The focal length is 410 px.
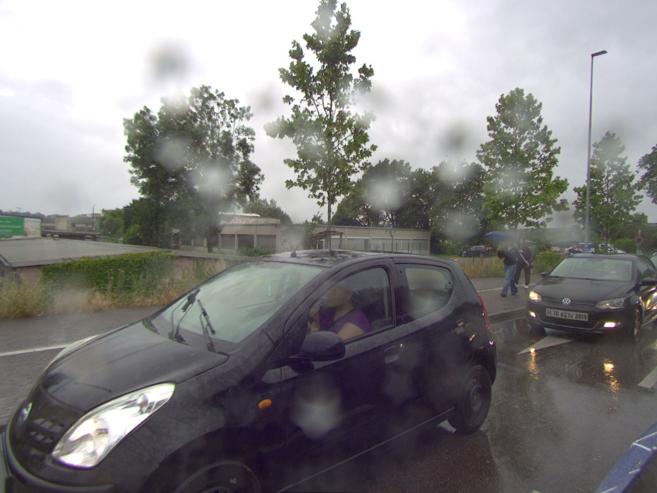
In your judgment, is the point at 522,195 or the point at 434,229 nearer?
the point at 522,195

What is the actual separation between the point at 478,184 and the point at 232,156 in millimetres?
40399

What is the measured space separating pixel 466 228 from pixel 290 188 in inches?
2120

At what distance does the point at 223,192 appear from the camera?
3852 cm

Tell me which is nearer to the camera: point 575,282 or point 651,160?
point 575,282

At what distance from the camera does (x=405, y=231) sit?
205 ft

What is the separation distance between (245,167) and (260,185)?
2.20 meters

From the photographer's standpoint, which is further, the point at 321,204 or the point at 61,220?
the point at 61,220

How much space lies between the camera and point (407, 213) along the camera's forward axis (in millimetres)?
71307

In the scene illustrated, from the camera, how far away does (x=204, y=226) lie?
32.2 metres

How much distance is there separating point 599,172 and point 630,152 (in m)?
2.19

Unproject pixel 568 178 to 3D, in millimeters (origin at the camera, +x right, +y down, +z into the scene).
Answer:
(11718, -3173, 20191)

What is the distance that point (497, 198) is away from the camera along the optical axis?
19487 mm

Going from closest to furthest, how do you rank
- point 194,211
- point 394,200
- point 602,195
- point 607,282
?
point 607,282 < point 602,195 < point 194,211 < point 394,200

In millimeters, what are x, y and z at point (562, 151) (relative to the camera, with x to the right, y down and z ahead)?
(11253, -4393, 19851)

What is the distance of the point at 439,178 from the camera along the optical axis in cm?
6614

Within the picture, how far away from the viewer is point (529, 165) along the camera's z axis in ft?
69.8

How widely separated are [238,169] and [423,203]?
141ft

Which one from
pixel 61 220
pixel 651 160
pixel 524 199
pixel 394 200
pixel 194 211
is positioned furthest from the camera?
pixel 394 200

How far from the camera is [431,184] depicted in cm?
7471

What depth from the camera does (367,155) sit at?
12358mm

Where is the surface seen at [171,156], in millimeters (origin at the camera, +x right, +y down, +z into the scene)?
(-12383, -6839, 31772)

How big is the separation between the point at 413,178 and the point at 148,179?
50.2 meters
